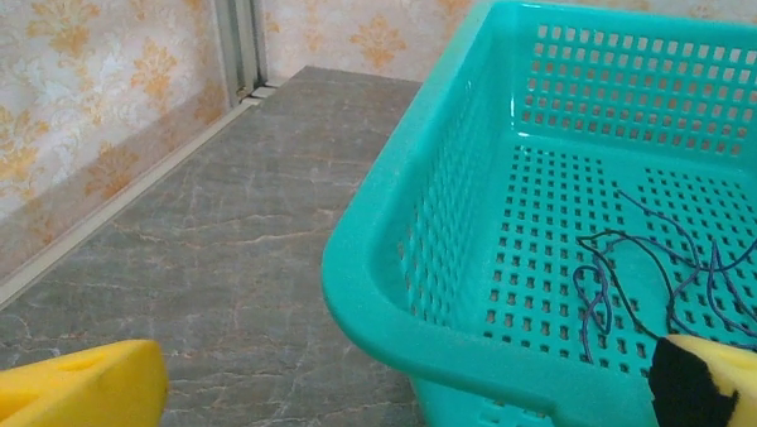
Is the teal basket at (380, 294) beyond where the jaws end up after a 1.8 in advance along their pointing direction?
no
